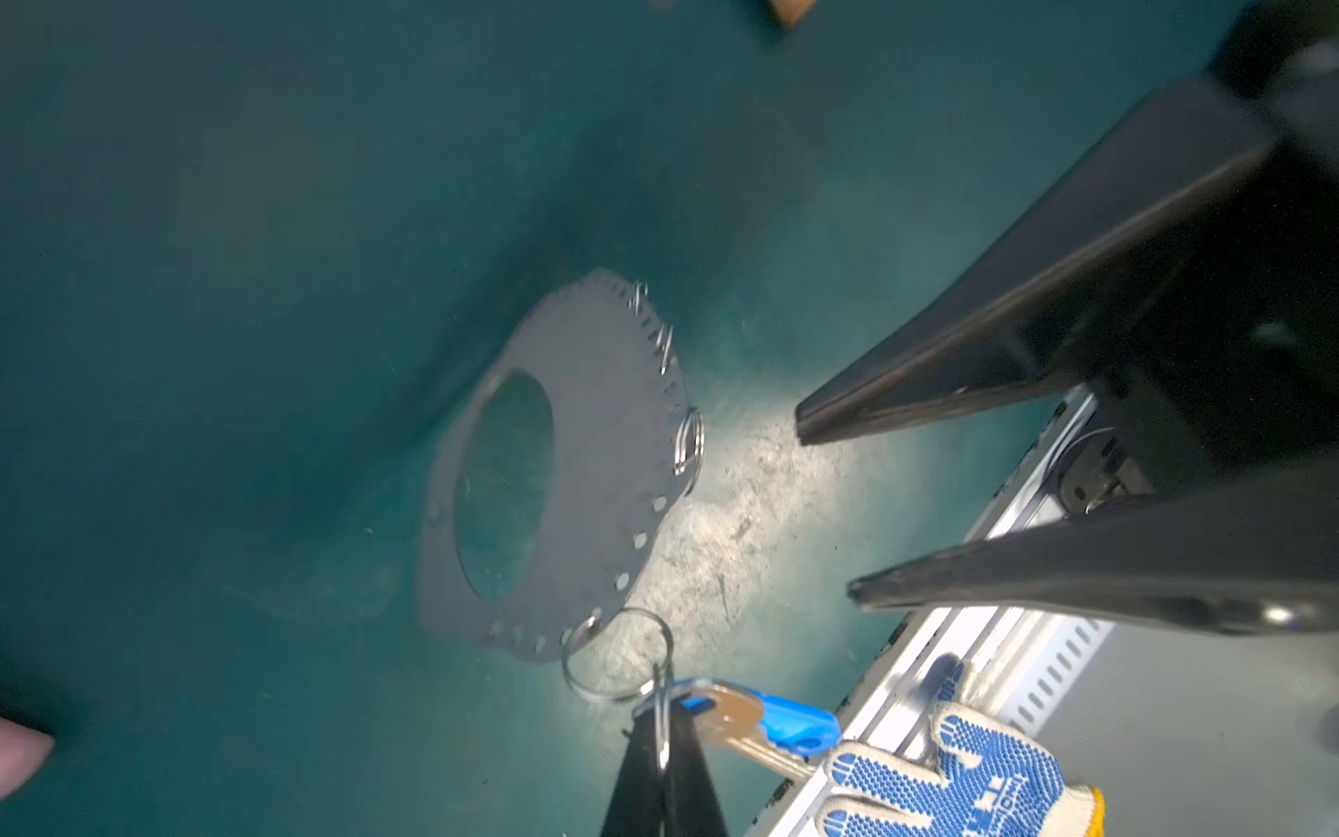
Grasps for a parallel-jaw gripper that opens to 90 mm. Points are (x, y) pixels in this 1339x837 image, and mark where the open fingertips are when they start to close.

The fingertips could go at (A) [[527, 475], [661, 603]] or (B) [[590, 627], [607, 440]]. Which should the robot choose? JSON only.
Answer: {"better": "A", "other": "slips"}

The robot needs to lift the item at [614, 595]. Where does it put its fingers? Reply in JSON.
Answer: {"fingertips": [[547, 460], [670, 532]]}

